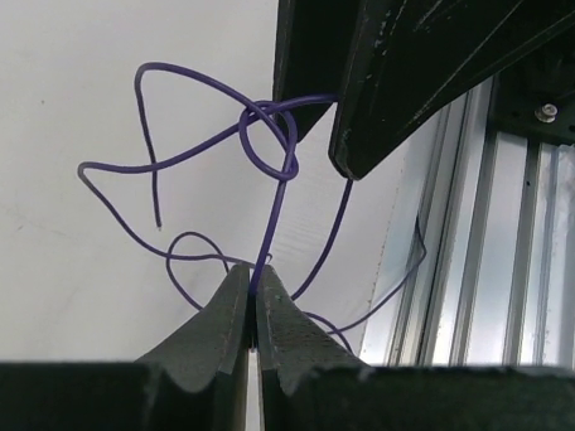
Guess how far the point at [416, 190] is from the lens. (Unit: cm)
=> 33.6 centimetres.
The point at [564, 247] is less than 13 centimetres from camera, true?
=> No.
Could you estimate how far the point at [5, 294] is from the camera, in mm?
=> 282 millimetres.
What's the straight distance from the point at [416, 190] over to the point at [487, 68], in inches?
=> 8.4 inches.
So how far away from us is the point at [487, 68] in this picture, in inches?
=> 5.0 inches.
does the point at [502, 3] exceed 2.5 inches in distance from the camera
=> Yes.
